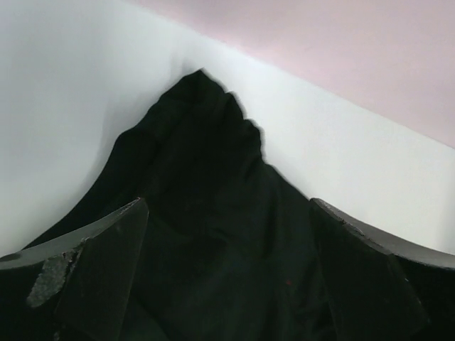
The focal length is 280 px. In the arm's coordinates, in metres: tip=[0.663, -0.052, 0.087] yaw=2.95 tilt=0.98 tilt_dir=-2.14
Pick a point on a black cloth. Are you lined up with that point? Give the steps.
Black cloth: at (206, 142)
Spot straight below the gripper: (197, 199)
Error right in the image ≈ 0.014 m
Error up in the image ≈ 0.041 m
Image right, in the arm's axes = (cos(yaw), sin(yaw)) = (cos(2.95), sin(2.95)) = (-0.982, 0.190)
Image up, in the arm's axes = (-sin(yaw), cos(yaw)) = (-0.190, -0.982)
Move = error right * image right + error up * image up = 0.014 * (-0.982, 0.190) + 0.041 * (-0.190, -0.982) = (-0.022, -0.038) m
Goal = tip + move = (0.663, -0.052) + (-0.022, -0.038) = (0.641, -0.090) m
Distance to move = sqrt((-0.022)^2 + (-0.038)^2) = 0.044 m
Lined up (within 0.02 m)? 0.044 >= 0.02, so no
